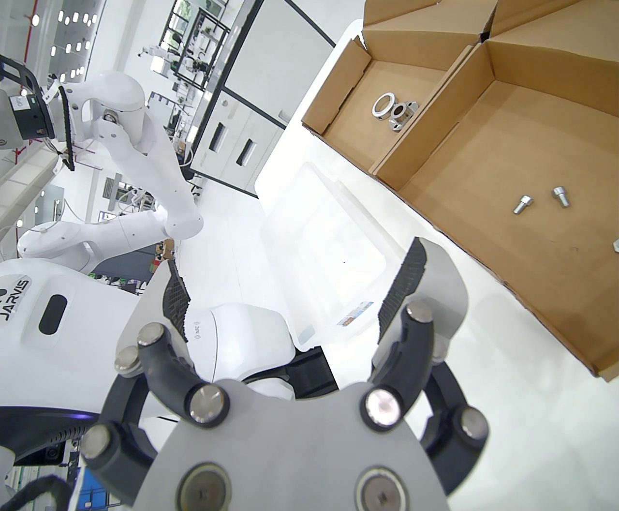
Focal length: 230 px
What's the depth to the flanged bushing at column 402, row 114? 15.3 inches
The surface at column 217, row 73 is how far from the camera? 33.8 inches
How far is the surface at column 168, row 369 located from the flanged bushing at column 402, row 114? 18.7 inches
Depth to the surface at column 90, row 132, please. 13.6 inches
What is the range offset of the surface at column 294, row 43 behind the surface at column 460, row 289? 30.0 inches
